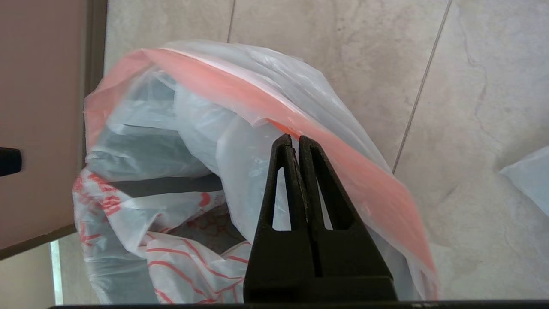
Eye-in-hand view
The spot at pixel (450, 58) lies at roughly 0.343m from the camera.
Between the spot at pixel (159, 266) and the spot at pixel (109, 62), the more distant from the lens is the spot at pixel (109, 62).
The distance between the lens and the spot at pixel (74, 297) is 0.744m.
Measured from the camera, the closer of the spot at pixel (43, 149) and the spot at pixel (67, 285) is the spot at pixel (43, 149).
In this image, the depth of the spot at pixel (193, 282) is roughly 0.199m.
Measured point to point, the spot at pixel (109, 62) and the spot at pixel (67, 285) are 0.626m apart.
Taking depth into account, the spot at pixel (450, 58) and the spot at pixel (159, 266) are 0.393m apart.
